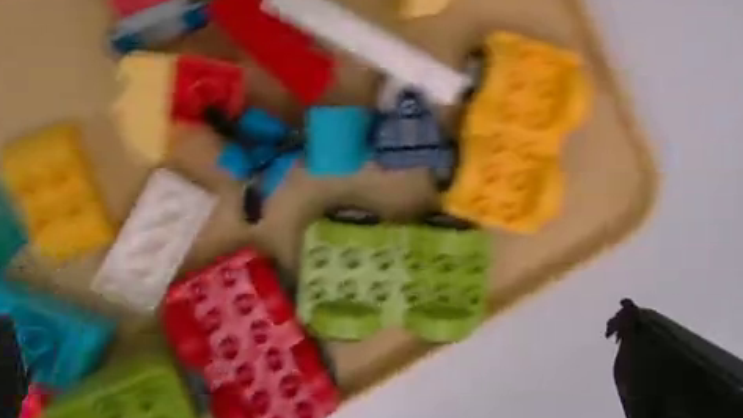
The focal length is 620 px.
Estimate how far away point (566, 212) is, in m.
0.34
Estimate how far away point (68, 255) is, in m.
0.29
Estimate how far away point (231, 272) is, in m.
0.30
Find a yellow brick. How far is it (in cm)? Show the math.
Position in the image: (55, 194)
Edges: (32, 134), (83, 255)
Size in the image = sqrt((83 - 32)^2 + (255 - 134)^2) = 131 px
True size ≈ 6.4 cm
Distance = focal length * true size / size in the image = 620 * 6.4 / 131 = 30.3 cm
